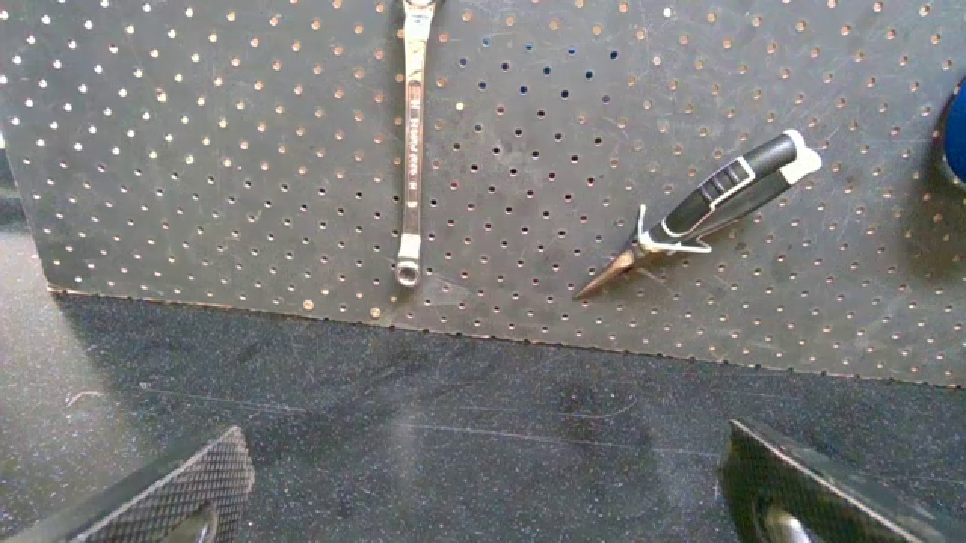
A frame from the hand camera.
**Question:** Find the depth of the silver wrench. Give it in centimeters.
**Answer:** The depth is 29.5 centimetres.

